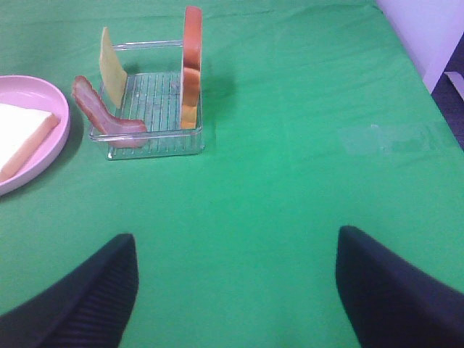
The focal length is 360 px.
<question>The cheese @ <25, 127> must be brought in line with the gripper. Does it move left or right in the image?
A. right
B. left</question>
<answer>A.</answer>
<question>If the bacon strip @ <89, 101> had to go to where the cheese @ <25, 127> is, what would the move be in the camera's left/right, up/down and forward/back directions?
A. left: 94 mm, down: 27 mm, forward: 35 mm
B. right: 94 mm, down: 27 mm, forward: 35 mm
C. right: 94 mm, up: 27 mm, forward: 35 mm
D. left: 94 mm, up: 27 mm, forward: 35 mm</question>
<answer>A.</answer>
